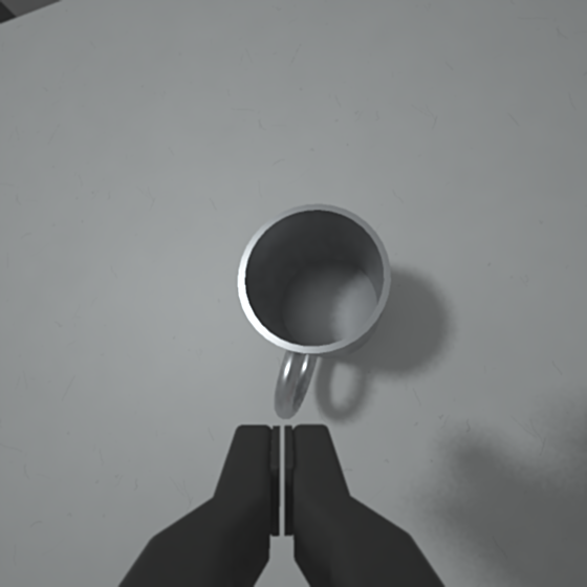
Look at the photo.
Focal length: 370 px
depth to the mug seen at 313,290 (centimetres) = 26.0
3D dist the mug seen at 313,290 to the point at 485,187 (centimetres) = 13.8
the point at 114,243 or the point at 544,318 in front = point at 544,318
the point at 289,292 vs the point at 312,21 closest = point at 289,292
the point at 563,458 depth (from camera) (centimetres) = 21.7
